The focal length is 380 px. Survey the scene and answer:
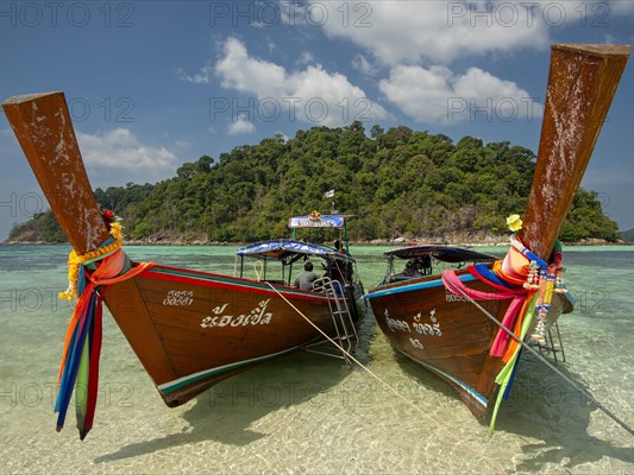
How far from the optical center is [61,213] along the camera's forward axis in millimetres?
3404

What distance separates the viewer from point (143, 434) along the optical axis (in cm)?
495

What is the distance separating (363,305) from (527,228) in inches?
359

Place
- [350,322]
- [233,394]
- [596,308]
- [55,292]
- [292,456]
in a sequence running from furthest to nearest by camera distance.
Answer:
[55,292] > [596,308] > [350,322] > [233,394] > [292,456]

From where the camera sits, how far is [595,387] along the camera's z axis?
6.37 meters

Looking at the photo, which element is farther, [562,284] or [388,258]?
[388,258]

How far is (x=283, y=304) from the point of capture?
19.7 ft

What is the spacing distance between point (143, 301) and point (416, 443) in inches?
144

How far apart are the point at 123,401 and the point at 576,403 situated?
23.0ft

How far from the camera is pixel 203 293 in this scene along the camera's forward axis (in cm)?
479

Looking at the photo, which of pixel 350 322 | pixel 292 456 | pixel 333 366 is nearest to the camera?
pixel 292 456

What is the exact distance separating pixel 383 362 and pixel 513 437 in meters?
3.05

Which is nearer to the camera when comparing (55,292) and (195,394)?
(195,394)

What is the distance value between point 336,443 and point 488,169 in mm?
76919

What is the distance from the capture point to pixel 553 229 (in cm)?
327

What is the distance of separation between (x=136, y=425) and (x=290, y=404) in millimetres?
2118

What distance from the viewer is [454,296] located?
15.0 feet

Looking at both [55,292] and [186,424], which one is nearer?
[186,424]

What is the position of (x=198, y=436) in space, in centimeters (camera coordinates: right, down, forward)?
(-151, 254, 485)

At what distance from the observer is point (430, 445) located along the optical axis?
4.52 meters

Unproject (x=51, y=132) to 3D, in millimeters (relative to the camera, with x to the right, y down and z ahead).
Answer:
(-2157, -856, 3132)

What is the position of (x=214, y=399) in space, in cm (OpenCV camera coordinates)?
(-159, 254, 594)

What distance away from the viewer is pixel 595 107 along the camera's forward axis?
263cm
